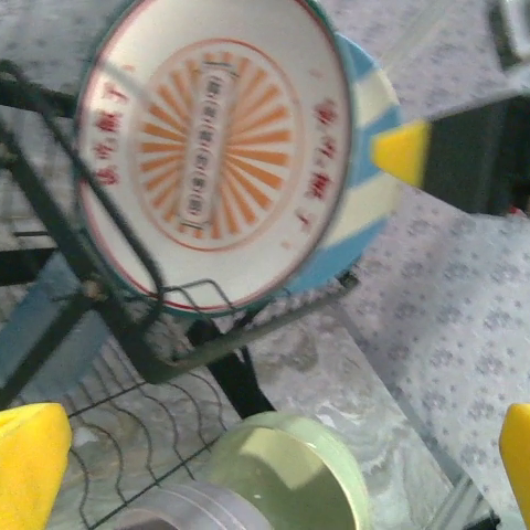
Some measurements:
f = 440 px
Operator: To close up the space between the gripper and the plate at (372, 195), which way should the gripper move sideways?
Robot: Right
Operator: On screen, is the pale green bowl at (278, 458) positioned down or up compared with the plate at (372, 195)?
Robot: Down
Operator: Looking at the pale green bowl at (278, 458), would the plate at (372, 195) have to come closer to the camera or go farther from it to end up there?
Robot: Farther
